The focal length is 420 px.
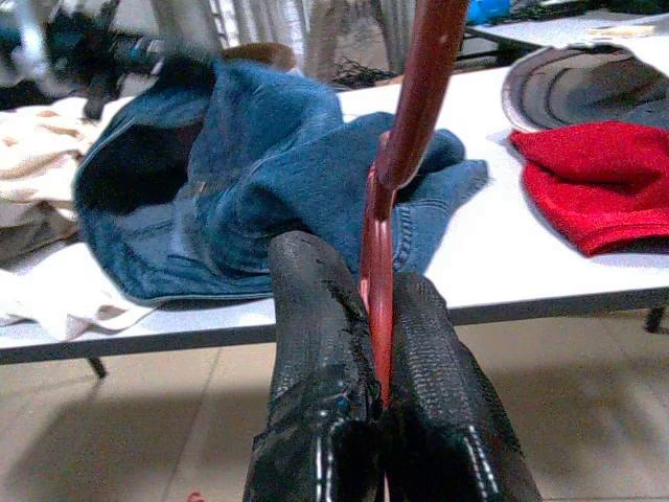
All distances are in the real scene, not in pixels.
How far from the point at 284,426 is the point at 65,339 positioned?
291 mm

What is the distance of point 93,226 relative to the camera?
0.320 meters

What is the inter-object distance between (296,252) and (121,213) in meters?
0.308

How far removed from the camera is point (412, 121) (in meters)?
0.064

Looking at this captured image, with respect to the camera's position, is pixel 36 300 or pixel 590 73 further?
pixel 590 73

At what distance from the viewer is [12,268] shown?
1.293 feet

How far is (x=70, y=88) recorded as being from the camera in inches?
13.00

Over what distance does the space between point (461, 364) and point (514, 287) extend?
0.729 ft

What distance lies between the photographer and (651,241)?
280 mm

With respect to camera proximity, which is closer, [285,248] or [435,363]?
[435,363]

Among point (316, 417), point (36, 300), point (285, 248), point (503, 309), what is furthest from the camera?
point (36, 300)

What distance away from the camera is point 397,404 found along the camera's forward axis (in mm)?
61

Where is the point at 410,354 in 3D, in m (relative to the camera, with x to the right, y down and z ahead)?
(0.012, 0.017, 0.065)

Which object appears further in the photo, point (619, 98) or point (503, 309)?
point (619, 98)

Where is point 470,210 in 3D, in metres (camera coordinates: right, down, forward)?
(0.115, -0.030, 0.356)

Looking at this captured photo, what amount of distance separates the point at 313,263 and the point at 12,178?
454 mm

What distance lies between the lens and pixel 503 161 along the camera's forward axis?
1.434 ft

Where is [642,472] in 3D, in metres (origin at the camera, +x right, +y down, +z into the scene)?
(0.590, 0.434, 0.808)

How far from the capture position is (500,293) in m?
0.261

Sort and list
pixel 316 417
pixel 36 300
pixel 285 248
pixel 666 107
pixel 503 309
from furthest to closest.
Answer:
pixel 666 107 > pixel 36 300 > pixel 503 309 > pixel 285 248 > pixel 316 417

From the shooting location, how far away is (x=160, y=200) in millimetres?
354

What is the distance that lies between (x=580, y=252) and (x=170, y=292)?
28.0cm
